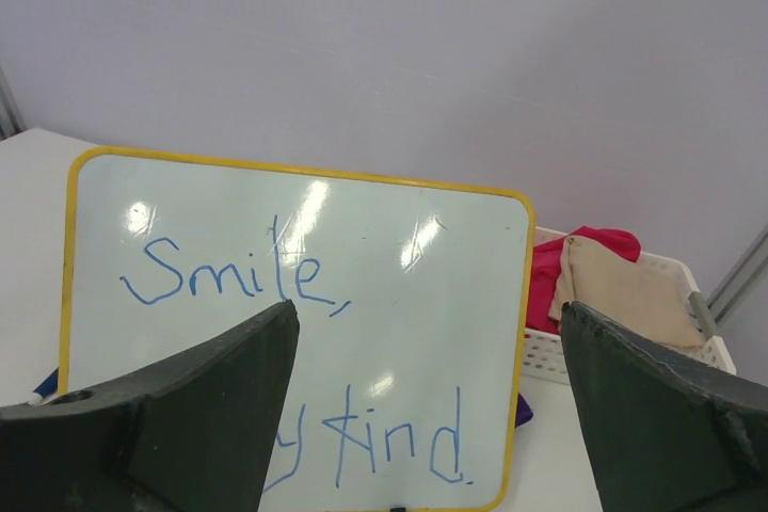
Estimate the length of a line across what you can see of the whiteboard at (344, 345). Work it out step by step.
True size ≈ 34.4 cm
Endpoints: (63, 315), (517, 364)
Size in pixels = sqrt((517 - 63)^2 + (364 - 315)^2) = 457 px
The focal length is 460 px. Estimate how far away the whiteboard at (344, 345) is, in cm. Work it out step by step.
Distance = focal length * true size / size in pixels = 460 * 34.4 / 457 = 34.6 cm
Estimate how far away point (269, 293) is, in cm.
34.9
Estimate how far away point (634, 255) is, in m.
0.630
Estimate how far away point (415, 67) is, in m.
0.606
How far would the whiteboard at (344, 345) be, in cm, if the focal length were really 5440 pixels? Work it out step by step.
Distance = focal length * true size / size in pixels = 5440 * 34.4 / 457 = 409.5 cm
